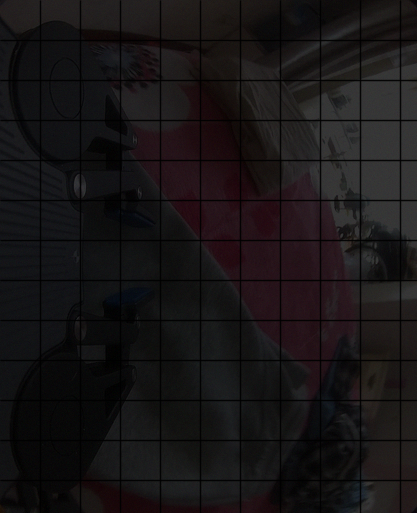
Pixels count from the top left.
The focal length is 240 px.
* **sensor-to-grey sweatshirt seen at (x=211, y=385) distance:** 19.1 centimeters
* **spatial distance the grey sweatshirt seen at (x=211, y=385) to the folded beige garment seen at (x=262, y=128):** 30.3 centimeters
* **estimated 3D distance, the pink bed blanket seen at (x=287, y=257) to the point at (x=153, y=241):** 25.8 centimeters
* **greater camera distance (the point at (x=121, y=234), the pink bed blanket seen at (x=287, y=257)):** The pink bed blanket seen at (x=287, y=257)
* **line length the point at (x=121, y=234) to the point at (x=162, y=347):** 8.8 centimeters
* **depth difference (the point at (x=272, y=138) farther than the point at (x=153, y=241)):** 12.1 centimeters
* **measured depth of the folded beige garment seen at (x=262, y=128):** 27.9 centimeters
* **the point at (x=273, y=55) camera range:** 85.5 centimeters
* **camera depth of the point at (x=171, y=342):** 17.5 centimeters
